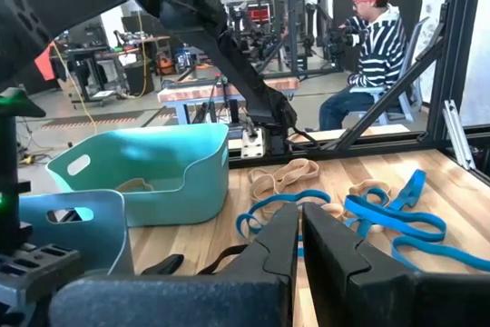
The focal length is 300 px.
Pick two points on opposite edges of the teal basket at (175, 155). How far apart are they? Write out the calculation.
True size ≈ 25.6 cm
Edge pixels: (56, 181), (227, 172)
Size in pixels = √((227 − 56)² + (181 − 172)²) = 171 px
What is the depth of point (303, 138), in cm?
72.8
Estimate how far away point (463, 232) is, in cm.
41.1
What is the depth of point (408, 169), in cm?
58.7
